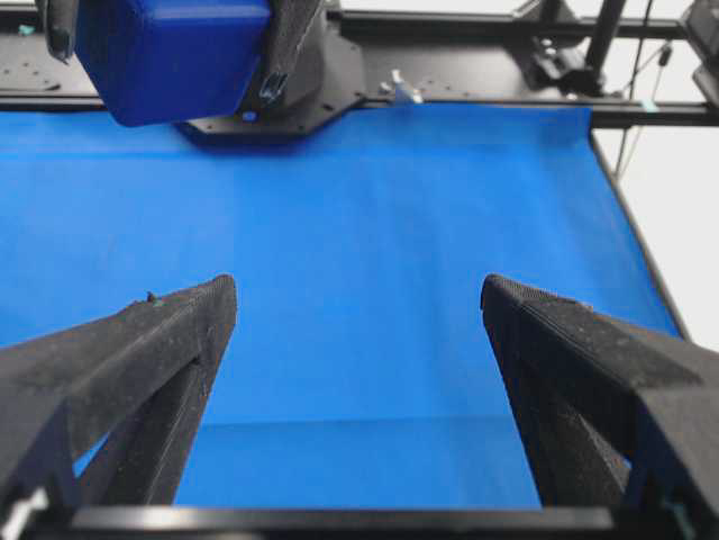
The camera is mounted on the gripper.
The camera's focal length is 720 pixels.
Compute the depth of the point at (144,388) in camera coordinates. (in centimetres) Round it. 12 centimetres
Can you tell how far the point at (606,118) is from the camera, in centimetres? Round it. 69 centimetres
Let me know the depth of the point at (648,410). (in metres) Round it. 0.09 metres
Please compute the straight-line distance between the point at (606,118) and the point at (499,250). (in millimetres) 221 millimetres
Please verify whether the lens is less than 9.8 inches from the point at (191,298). yes
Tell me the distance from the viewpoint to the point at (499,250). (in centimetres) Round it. 57 centimetres
